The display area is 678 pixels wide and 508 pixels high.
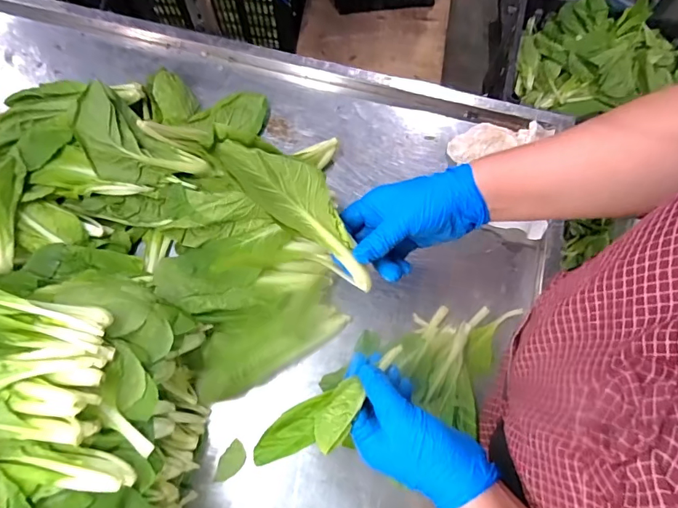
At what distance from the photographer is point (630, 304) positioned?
0.263m

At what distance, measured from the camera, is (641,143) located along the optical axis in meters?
0.352

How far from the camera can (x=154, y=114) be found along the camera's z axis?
21.97 inches

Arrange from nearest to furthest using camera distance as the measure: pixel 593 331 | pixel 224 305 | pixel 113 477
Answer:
pixel 593 331, pixel 113 477, pixel 224 305

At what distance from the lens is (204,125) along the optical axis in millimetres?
582

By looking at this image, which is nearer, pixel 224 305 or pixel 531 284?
pixel 224 305

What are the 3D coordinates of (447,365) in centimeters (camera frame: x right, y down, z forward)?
(12.4, 12.6, 51.1)

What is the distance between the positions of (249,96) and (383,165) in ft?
0.666

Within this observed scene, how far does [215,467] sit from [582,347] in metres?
0.394

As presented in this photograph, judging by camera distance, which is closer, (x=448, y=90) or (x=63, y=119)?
(x=63, y=119)

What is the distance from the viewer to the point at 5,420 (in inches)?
13.56

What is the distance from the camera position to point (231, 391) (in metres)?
0.481

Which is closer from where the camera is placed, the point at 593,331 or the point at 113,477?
the point at 593,331

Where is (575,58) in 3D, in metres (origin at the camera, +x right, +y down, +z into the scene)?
(0.473, -0.392, 0.912)

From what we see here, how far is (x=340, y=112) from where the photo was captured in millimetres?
619

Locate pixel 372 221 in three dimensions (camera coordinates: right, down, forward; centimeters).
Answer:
(3.2, -3.1, 42.8)

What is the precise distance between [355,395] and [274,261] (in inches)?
7.64

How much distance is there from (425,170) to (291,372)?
1.029 feet

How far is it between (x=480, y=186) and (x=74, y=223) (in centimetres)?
44.4

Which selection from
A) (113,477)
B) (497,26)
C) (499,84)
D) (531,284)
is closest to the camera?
(113,477)

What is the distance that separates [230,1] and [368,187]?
890 millimetres

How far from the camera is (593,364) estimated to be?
0.909 feet

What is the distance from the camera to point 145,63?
62.1 cm
